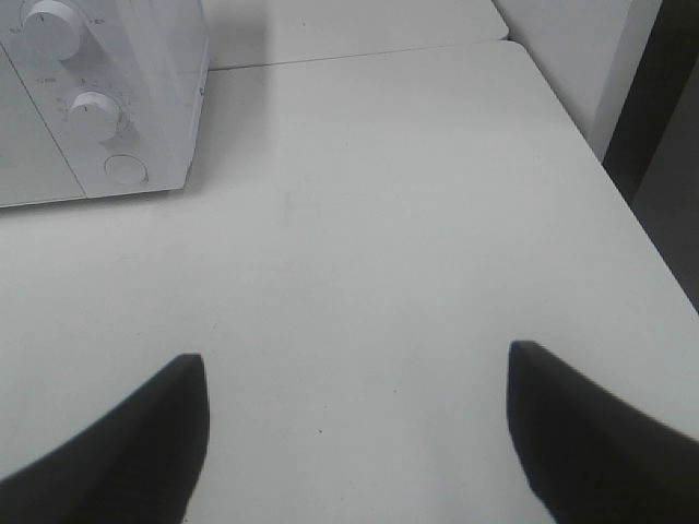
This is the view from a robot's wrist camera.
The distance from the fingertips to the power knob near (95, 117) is 414 millimeters.
